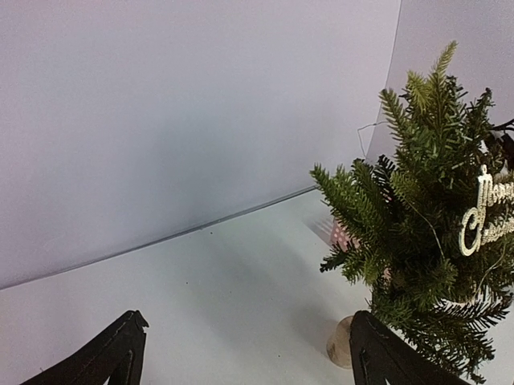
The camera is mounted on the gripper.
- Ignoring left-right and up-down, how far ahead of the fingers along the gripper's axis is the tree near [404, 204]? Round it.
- The tree near [404, 204]: 10 cm.
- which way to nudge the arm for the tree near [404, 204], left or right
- Right, that's it.
